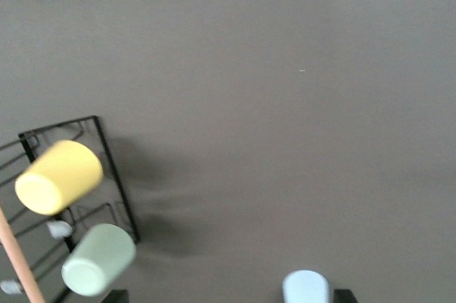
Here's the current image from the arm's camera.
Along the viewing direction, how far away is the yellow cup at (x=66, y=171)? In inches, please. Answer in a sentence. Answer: In this image, the depth of the yellow cup at (x=66, y=171) is roughly 16in.
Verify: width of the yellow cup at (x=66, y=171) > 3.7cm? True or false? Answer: True
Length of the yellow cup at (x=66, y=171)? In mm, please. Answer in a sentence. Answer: Tip to tip, the yellow cup at (x=66, y=171) measures about 108mm.
